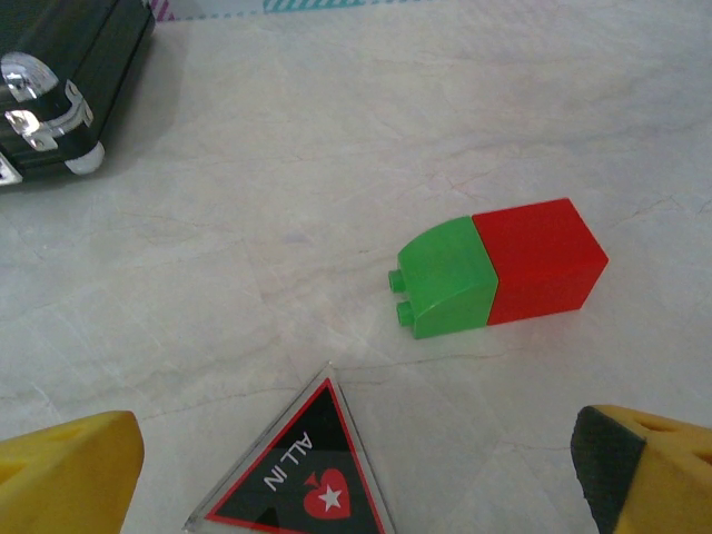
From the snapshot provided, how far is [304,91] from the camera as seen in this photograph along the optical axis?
290 mm

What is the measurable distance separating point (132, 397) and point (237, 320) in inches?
1.94

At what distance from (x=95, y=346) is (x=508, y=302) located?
0.171 metres

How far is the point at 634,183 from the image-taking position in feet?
0.692

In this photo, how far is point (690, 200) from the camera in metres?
0.201

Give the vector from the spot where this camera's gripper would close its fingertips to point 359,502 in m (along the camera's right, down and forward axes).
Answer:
(0.001, 0.037, 0.041)

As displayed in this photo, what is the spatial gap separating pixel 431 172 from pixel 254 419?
0.149 metres

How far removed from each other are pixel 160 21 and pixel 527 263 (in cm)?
39.4

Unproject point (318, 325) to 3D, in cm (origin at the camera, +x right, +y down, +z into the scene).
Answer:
(-1.3, 2.4, 18.1)

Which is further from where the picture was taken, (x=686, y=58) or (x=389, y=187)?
(x=686, y=58)

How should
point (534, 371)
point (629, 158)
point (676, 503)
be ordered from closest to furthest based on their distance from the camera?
1. point (676, 503)
2. point (534, 371)
3. point (629, 158)

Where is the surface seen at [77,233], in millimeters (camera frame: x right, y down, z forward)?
(-145, -19, 230)

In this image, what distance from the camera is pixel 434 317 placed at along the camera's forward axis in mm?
162

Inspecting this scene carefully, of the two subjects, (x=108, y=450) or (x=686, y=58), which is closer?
(x=108, y=450)

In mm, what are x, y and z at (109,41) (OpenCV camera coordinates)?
(-152, -143, 272)

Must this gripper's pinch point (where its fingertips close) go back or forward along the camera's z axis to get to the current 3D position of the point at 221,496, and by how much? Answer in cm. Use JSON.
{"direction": "forward", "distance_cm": 4.6}

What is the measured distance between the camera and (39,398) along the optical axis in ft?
0.570

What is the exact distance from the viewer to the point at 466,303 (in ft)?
0.515

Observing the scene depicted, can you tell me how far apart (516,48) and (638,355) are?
228 millimetres

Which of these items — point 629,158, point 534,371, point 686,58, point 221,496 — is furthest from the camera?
point 686,58

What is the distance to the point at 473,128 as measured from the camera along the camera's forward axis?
24.9 cm

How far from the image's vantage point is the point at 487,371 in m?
0.162

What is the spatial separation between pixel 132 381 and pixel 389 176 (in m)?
0.154

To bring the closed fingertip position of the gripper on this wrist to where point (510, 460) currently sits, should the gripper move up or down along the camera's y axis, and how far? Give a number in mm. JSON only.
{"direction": "down", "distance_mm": 28}

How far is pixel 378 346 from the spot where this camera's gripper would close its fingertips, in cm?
8.0

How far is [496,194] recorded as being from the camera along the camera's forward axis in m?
0.216

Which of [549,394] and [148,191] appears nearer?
[549,394]
